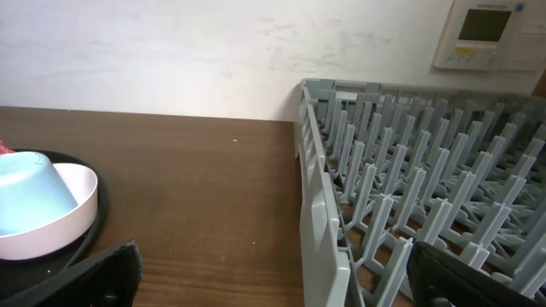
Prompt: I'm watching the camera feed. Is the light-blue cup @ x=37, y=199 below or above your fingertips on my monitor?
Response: above

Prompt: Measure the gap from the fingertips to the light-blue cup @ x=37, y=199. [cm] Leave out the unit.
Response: 28.2

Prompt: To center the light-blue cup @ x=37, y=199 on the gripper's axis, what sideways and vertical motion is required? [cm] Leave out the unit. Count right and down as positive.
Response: [-22.6, 8.0]

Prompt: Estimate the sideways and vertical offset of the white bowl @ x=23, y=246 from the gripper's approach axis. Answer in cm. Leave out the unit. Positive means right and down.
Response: [-23.3, 11.6]

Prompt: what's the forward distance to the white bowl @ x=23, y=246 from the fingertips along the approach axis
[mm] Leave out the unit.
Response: 125

